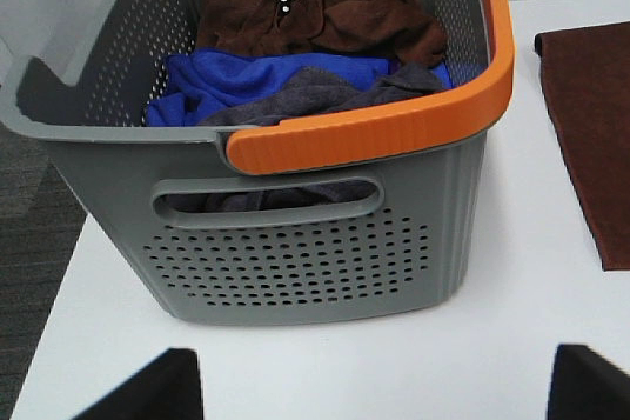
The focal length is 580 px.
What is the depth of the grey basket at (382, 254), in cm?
35.1
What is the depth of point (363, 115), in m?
0.268
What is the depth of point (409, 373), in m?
0.390
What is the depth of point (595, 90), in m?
0.570
